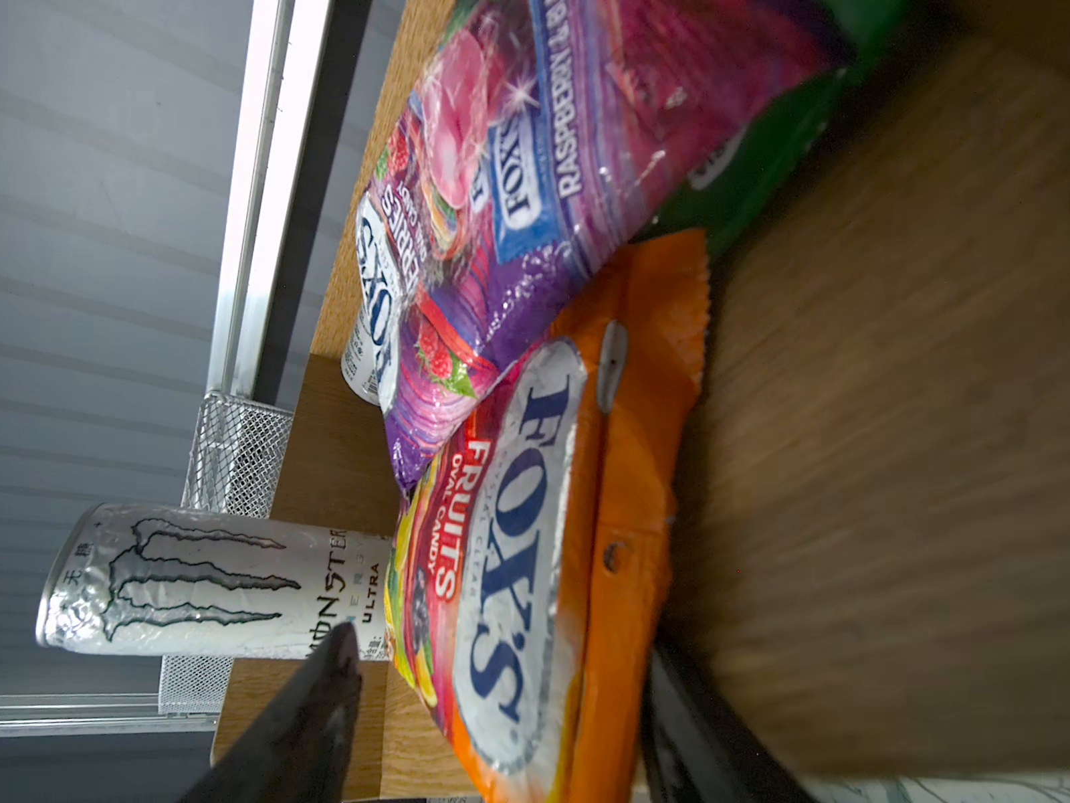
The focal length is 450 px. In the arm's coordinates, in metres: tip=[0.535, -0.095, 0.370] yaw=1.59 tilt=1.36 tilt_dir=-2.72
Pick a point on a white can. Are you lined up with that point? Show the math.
White can: at (167, 581)
Where the gripper would land if it went straight down: (520, 650)
Offset right in the picture ~ -0.135 m
Offset up in the picture ~ 0.038 m
Picture right, in the arm's axes = (cos(yaw), sin(yaw)) = (cos(1.59), sin(1.59)) = (-0.019, 1.000)
Picture up, in the arm's axes = (-sin(yaw), cos(yaw)) = (-1.000, -0.019)
Move = offset right * picture right + offset up * picture up = -0.135 * (-0.019, 1.000) + 0.038 * (-1.000, -0.019) = (-0.035, -0.136) m
New position = tip + move = (0.535, -0.095) + (-0.035, -0.136) = (0.500, -0.231) m
Length of the move = sqrt((-0.035)**2 + (-0.136)**2) = 0.140 m
Lined up (within 0.02 m)? 0.140 >= 0.02, so no
